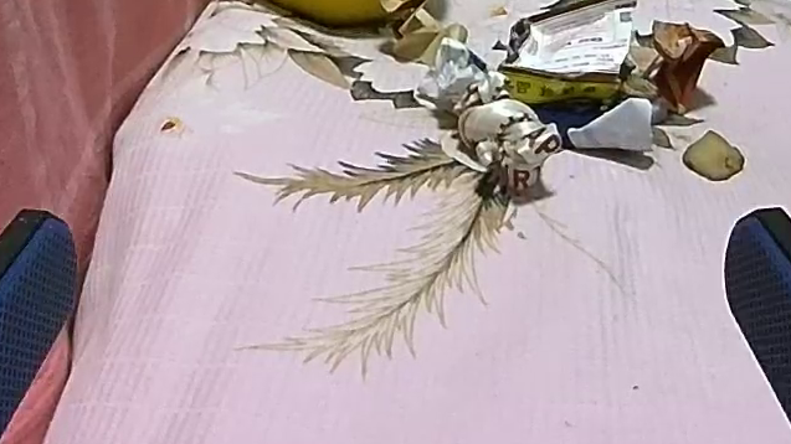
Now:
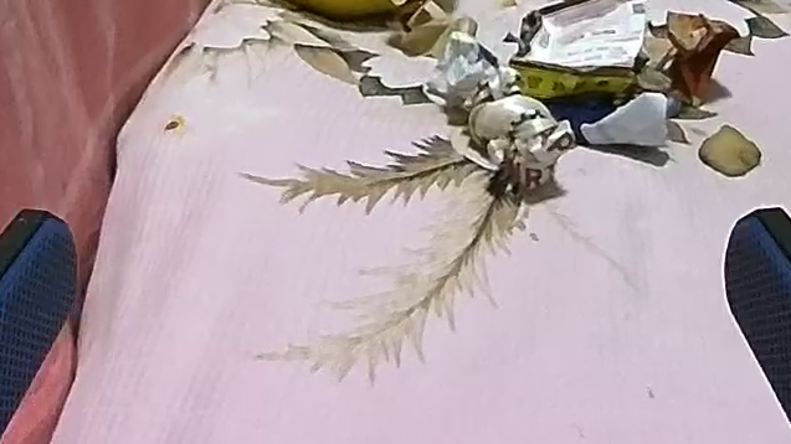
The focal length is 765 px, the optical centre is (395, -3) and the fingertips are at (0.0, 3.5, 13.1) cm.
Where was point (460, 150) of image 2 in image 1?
[449, 152]
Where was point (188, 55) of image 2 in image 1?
[184, 58]
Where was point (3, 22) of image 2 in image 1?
[8, 20]
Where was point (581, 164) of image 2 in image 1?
[569, 167]
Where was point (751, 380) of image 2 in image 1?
[746, 379]
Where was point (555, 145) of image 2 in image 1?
[542, 147]
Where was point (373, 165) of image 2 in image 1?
[364, 166]
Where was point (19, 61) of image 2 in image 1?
[23, 58]
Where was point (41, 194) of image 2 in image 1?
[43, 189]
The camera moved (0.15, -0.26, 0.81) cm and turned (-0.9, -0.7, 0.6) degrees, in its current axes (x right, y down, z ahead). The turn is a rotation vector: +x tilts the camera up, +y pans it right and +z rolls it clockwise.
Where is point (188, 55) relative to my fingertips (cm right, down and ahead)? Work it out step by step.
Same point in image 1: (184, 58)
Lens distortion: small
With the camera's turn undone = (184, 58) rotated by (0.9, 0.7, -0.6) degrees = (195, 48)
Shift in x = 195 − 188 = 7 px, too small to triangulate
Depth by eye ≈ 37.1 cm
Right of the camera ≈ -10.3 cm
Down from the camera ≈ 2.9 cm
From the fingertips = (right, down, depth) − fingertips = (-10.3, 2.9, 37.1) − (0.0, 3.5, 13.1) = (-10.3, -0.6, 24.0) cm
Between the fingers? no
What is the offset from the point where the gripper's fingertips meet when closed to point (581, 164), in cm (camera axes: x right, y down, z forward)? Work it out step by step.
Same point in image 1: (569, 167)
Lens distortion: small
With the camera's turn undone = (569, 167) rotated by (0.9, 0.7, -0.6) degrees = (580, 153)
Shift in y = 153 − 164 = -11 px
Pixels from centre = 153 − (-3) = 156 px
Depth = (focal length × move down − pixels from centre × move ahead) / shift = (765 × (-0.26) − 156 × 0.81) / (-11) = (-198.9 − 126.36) / (-11) = -325.26 / (-11) = 29.6 cm
Right of the camera ≈ 7.5 cm
Down from the camera ≈ 6.7 cm
From the fingertips = (right, down, depth) − fingertips = (7.5, 6.7, 29.6) − (0.0, 3.5, 13.1) = (7.5, 3.2, 16.5) cm
Between the fingers? no
